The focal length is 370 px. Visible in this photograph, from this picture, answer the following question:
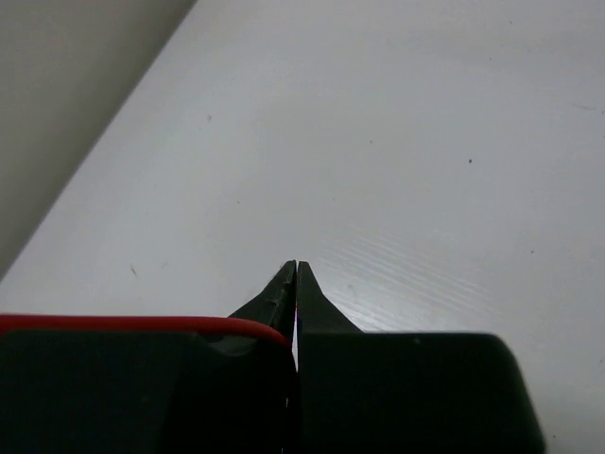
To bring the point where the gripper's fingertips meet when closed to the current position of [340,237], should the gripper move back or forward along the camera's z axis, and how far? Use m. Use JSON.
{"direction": "forward", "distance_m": 0.123}

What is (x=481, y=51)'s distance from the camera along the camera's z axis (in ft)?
0.963

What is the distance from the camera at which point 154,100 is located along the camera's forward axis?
1.447ft

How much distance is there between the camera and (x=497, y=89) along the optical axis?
0.900 feet

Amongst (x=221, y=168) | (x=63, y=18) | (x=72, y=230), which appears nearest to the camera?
(x=221, y=168)

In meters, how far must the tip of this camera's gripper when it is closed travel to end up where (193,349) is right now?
0.115

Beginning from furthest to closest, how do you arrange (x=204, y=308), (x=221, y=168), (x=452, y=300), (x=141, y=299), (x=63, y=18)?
(x=63, y=18) → (x=221, y=168) → (x=141, y=299) → (x=204, y=308) → (x=452, y=300)

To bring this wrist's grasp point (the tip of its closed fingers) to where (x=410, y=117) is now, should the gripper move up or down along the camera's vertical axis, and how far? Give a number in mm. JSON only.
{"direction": "up", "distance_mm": 103}

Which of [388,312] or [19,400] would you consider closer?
[19,400]

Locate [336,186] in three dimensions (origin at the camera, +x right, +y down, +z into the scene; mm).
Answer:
(20, -29, 292)

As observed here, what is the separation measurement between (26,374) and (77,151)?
0.545 meters

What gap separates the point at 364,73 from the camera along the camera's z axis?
1.086 feet

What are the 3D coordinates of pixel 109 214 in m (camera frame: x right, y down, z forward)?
(-0.211, -0.011, 0.386)

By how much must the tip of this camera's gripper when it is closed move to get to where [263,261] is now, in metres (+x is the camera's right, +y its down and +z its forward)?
(-0.031, 0.010, 0.140)

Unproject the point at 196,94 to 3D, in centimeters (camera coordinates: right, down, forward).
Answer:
(-12.9, -14.6, 41.4)

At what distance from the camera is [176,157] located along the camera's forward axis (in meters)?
0.382

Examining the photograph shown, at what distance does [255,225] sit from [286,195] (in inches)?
1.41

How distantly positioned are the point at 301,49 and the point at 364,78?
0.295 feet

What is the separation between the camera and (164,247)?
335 mm

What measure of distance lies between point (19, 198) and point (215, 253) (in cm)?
31.3

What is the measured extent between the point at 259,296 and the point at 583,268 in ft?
0.642

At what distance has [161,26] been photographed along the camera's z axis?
0.524 m

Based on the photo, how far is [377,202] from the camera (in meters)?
0.273

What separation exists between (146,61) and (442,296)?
513 millimetres

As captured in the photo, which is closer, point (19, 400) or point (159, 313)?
point (19, 400)

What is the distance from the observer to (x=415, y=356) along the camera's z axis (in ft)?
0.108

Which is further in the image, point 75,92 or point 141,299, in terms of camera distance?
point 75,92
